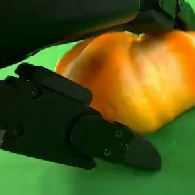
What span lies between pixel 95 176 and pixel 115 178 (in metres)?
0.013

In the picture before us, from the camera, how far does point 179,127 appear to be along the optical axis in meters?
0.145

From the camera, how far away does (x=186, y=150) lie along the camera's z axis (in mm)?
132

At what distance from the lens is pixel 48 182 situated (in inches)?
6.47

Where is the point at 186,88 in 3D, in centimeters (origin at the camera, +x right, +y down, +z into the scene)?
(4.7, -0.5, 13.4)

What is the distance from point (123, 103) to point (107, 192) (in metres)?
0.048

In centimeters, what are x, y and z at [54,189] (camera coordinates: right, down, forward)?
(-2.4, 5.3, 15.8)

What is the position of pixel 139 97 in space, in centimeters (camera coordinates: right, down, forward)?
(2.1, 0.0, 13.0)

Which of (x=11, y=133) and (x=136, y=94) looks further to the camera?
(x=136, y=94)

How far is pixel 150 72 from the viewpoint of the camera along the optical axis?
5.19 inches

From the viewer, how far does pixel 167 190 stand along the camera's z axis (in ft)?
0.402

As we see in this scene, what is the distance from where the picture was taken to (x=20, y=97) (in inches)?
3.45

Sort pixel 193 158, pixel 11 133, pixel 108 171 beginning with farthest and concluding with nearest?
pixel 108 171 > pixel 193 158 > pixel 11 133

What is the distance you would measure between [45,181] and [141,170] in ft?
0.204

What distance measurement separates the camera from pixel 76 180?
0.155 m

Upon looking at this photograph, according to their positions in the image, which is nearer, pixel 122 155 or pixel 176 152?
pixel 122 155

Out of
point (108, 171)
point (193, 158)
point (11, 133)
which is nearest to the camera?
point (11, 133)

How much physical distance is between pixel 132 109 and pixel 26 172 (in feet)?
0.297

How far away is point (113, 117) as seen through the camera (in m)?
0.136

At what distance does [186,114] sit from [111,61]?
55 millimetres

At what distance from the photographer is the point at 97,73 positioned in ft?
0.441

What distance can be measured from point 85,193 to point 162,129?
0.055 m
